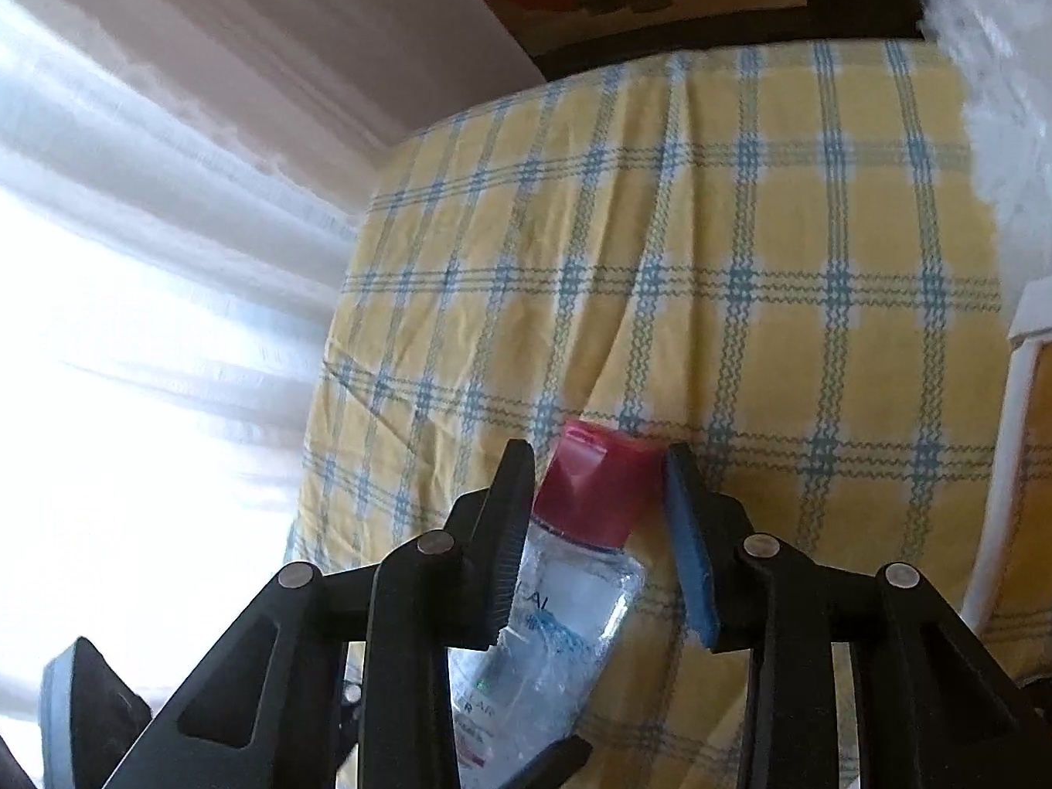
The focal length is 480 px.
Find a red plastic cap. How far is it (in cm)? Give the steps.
Location: (601, 491)
Edge pixels: (583, 545), (617, 430)
Size in pixels = sqrt((617 - 583)^2 + (545 - 430)^2) = 120 px
Actual size: about 2.9 cm
Depth = focal length * actual size / size in pixels = 480 * 2.9 / 120 = 11.6 cm
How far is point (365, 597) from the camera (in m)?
0.065
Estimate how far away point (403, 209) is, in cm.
21.8
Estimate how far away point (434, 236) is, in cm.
19.9
